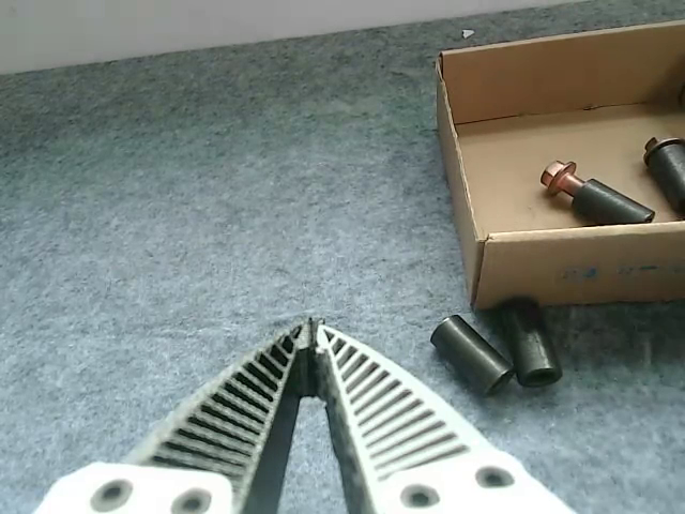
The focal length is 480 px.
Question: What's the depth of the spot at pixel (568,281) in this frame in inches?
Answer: 8.2

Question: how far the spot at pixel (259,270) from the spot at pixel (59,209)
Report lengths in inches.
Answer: 6.5

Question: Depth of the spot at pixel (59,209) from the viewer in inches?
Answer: 13.0

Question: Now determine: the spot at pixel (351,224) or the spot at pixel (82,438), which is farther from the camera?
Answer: spot at pixel (351,224)

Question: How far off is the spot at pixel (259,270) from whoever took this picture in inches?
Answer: 10.6

